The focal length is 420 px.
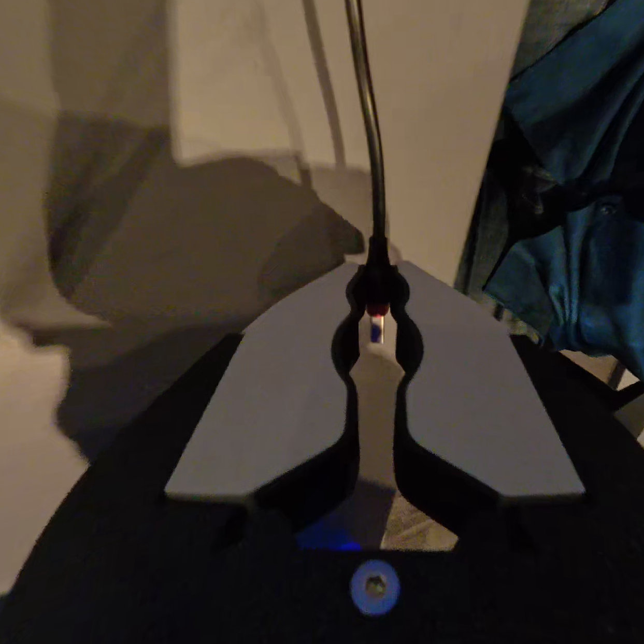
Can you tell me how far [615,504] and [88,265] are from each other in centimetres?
12.5

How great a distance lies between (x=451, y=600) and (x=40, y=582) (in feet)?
0.168

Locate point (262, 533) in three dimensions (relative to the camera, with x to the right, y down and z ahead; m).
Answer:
(-0.007, 0.029, 0.061)

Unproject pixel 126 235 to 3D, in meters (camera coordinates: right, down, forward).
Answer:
(-0.050, -0.023, 0.117)

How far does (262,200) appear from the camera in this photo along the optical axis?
0.127m

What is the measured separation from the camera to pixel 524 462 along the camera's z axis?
0.212 ft

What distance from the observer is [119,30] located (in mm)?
97

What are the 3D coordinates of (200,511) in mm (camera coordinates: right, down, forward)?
(-17, 27, 66)

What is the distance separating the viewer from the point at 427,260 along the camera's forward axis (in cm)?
16.5

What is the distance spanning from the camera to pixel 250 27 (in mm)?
106

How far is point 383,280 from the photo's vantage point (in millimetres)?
128

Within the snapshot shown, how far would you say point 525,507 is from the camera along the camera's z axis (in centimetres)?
5.9

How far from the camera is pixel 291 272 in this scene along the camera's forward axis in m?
0.142

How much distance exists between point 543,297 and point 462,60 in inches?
13.08

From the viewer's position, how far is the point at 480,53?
0.134 meters

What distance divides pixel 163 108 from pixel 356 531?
0.688ft
